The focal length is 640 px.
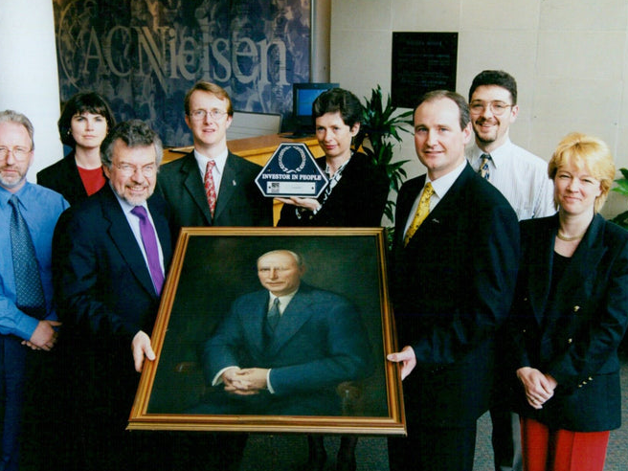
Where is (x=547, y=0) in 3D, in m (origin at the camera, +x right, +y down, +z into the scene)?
(1.90, -1.91, 5.21)

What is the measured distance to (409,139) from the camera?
20.9 ft

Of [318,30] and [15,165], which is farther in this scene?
[318,30]

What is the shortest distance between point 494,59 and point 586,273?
401 centimetres

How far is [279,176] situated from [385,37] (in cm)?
431

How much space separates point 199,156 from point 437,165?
3.35ft

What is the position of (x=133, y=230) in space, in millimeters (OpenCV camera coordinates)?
(-642, -19, 2261)

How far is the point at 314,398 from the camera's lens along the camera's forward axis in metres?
1.87

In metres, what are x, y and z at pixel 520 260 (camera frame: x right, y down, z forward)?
(0.69, 0.08, 2.15)

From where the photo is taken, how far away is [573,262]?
208cm

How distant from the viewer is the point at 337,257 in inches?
86.5

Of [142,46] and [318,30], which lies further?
[142,46]

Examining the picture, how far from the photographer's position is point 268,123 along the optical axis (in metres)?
7.34

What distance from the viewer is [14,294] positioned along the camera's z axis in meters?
2.50

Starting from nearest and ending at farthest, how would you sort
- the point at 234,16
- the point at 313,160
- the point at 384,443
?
the point at 313,160 < the point at 384,443 < the point at 234,16

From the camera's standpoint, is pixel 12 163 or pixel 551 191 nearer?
pixel 12 163

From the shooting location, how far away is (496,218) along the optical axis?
1952mm

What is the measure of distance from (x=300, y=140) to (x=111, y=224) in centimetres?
408

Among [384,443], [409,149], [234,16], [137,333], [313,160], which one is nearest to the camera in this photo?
[137,333]

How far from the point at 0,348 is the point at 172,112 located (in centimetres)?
654

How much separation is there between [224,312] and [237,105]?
6.01 m

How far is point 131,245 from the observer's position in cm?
221

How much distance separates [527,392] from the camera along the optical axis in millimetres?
2155
